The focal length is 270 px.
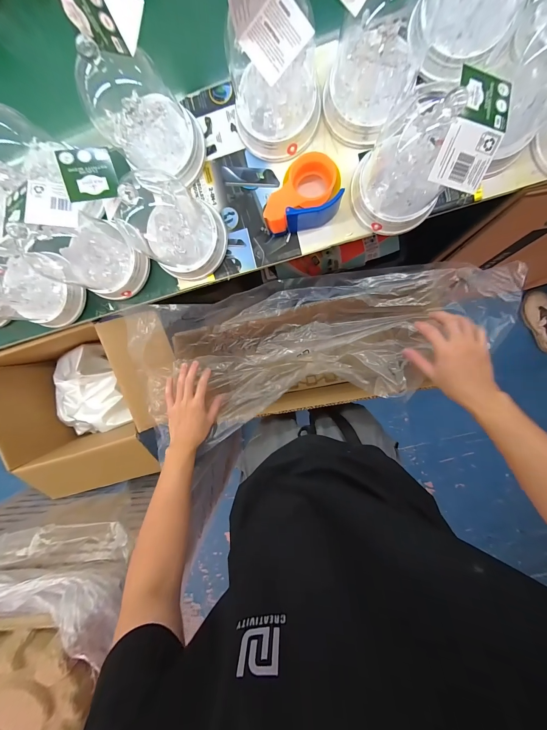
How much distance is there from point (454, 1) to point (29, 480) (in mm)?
1275

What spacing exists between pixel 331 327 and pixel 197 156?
41.6 centimetres

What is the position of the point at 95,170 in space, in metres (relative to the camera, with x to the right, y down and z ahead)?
(-0.237, -0.259, 0.354)

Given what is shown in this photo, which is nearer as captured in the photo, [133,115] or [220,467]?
[133,115]

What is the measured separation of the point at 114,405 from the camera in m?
0.790

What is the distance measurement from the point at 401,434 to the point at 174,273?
121.9 centimetres

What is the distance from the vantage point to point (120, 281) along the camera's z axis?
0.536 metres

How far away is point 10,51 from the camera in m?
0.590

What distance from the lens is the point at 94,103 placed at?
37.7 centimetres

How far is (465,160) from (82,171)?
49.3cm

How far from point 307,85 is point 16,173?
49.5 centimetres

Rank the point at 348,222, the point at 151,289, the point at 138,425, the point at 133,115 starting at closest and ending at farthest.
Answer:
1. the point at 133,115
2. the point at 348,222
3. the point at 151,289
4. the point at 138,425

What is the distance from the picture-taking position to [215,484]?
3.105 feet

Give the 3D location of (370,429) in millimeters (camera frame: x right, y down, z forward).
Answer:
(202, 135, 555)

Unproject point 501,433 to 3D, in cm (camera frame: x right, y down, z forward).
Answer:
(30.9, 9.3, 36.0)

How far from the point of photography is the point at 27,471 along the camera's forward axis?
68.5 centimetres

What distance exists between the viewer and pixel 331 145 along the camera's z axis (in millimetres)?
498

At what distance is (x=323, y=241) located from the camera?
0.525 m

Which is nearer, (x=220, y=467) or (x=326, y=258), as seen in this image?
(x=326, y=258)

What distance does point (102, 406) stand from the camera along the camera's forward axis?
0.788 metres

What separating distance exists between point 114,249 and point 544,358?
1.665 metres

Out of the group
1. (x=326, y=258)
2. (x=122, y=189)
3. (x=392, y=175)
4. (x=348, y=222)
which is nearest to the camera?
(x=122, y=189)

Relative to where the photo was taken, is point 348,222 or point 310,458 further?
point 348,222
